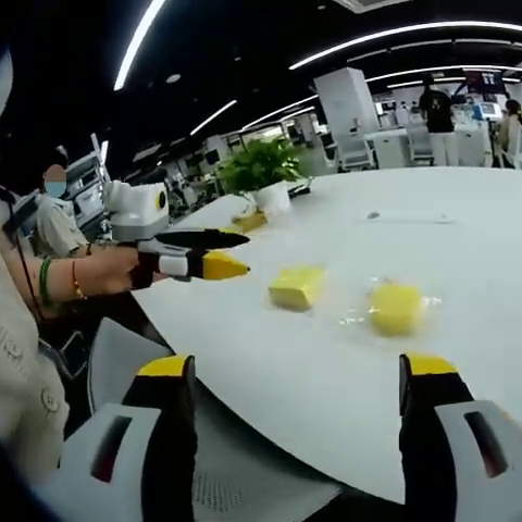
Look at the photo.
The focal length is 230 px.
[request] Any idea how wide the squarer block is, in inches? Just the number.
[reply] 3.8
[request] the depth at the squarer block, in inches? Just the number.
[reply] 15.8
